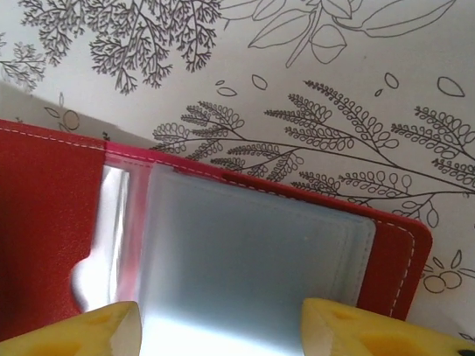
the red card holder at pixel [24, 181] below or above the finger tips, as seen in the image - Above
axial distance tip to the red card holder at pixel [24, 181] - 4 cm
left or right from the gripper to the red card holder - Left
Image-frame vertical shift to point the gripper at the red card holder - Up
